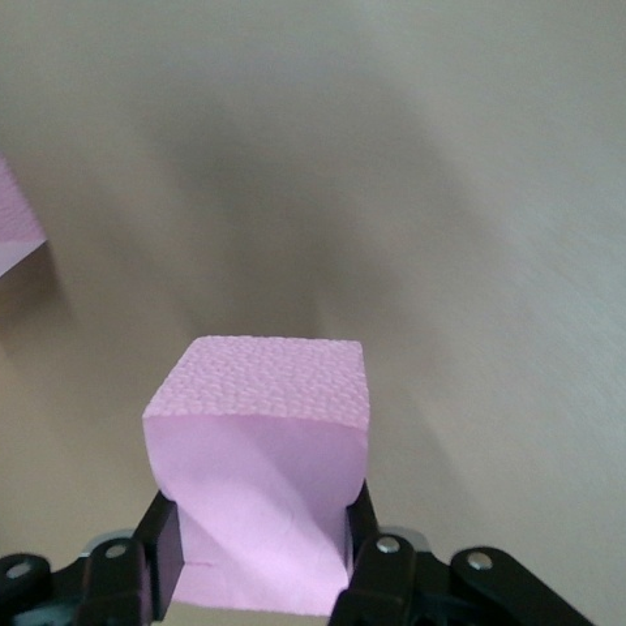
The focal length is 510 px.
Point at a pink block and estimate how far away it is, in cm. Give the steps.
Position in the image: (257, 423)
Endpoints: (153, 469), (362, 479)
Span in the image = sqrt((362 - 153)^2 + (479 - 469)^2) = 209 px
True span: about 5.8 cm
Depth = focal length * true span / span in the image = 510 * 5.8 / 209 = 14.2 cm
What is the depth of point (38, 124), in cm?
28.6
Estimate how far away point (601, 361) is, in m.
0.224
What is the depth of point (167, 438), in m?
0.135
